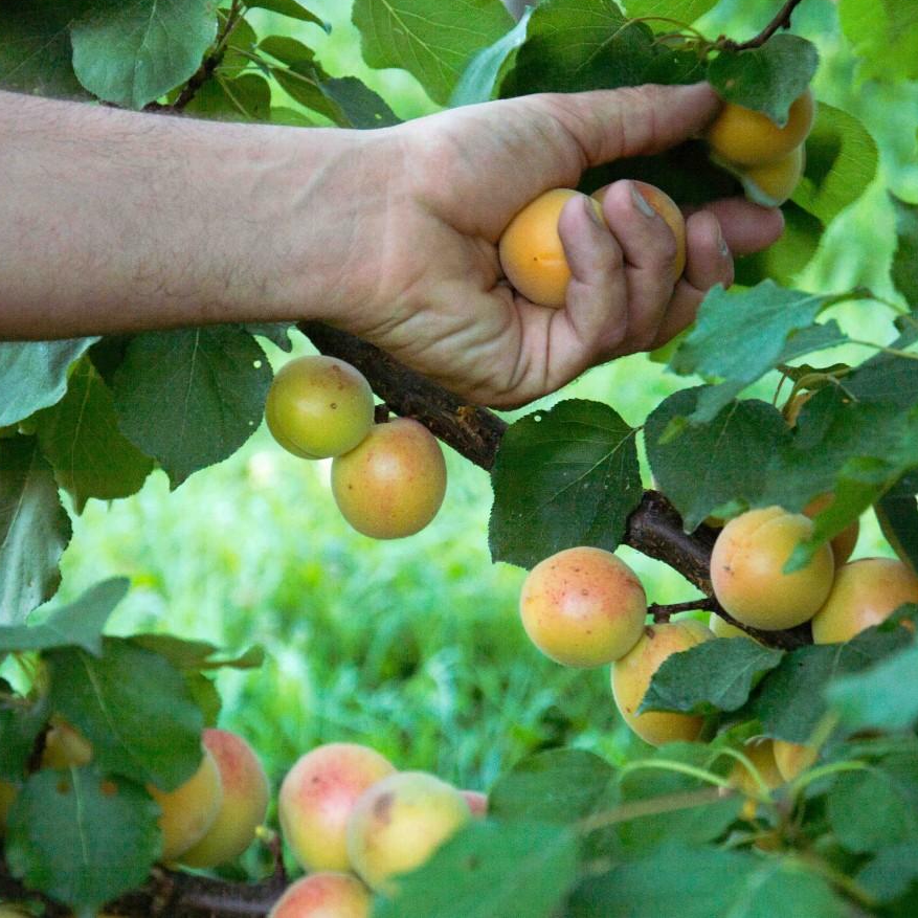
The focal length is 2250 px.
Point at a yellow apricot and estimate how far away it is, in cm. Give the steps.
Position in the image: (232, 801)
Edge pixels: (217, 866), (243, 739)
Span in pixels = √((243 − 217)² + (866 − 739)²) = 130 px
Physical span ≈ 4.7 cm
Depth = focal length × physical span ÷ span in pixels = 2250 × 4.7 ÷ 130 = 81.3 cm
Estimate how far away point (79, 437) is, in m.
1.089
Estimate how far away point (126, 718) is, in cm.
73.8
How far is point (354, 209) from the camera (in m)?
0.995
